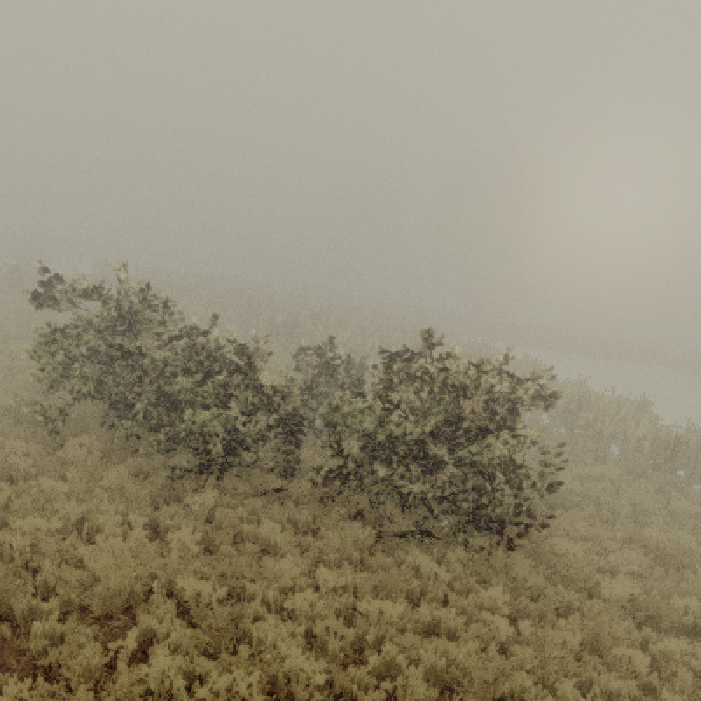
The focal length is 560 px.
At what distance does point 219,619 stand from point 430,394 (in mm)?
5446

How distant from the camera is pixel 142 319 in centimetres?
1134

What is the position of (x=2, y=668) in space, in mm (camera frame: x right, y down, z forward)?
(-3709, 3380, 5385)

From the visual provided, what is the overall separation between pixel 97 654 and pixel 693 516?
512 inches

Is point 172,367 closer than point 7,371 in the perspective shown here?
Yes

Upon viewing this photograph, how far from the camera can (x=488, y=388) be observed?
31.0 ft

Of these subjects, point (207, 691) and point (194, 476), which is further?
point (194, 476)

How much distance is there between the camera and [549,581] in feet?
29.1

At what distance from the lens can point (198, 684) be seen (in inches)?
207

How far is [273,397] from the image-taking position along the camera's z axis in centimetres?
951

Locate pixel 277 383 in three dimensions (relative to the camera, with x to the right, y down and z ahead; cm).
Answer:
(-136, 66, 1021)

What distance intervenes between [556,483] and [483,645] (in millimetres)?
3753

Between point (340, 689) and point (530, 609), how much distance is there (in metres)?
3.74

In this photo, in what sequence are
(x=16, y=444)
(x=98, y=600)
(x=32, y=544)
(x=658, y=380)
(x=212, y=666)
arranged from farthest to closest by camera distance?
(x=658, y=380)
(x=16, y=444)
(x=32, y=544)
(x=98, y=600)
(x=212, y=666)

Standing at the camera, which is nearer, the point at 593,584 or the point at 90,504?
the point at 90,504

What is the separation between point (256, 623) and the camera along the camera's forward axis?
6319 millimetres

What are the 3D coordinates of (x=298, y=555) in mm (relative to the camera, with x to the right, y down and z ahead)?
(-784, 3047, 7906)

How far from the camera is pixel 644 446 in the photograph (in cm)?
1668

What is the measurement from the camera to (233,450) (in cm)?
993

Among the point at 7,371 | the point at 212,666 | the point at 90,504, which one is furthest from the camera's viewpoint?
the point at 7,371

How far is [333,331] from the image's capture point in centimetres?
2757
